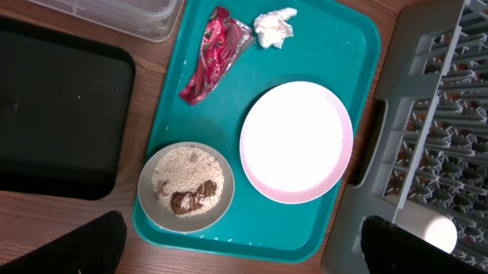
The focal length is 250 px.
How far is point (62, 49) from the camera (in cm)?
30.1
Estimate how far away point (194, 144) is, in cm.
33.6
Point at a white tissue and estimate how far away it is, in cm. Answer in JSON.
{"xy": [273, 30], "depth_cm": 33.8}
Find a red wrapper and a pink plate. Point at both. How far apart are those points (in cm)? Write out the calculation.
Red wrapper: at (227, 39), depth ≈ 32.9 cm
Pink plate: at (295, 148), depth ≈ 39.1 cm
Gap across the image ≈ 18.1 cm
Depth gap = 39.1 - 32.9 = 6.2 cm
Total distance = sqrt(gap across the image^2 + depth gap^2) = sqrt(18.1^2 + 6.2^2) = 19.1 cm
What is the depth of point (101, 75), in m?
0.315
